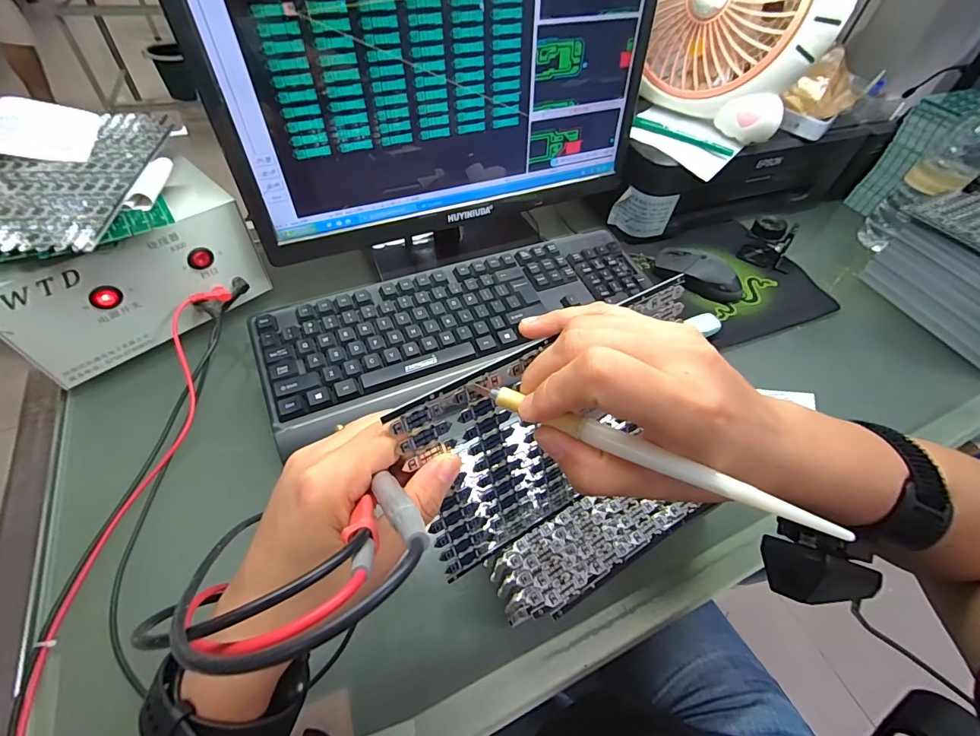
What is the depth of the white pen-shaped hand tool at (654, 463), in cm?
16.9
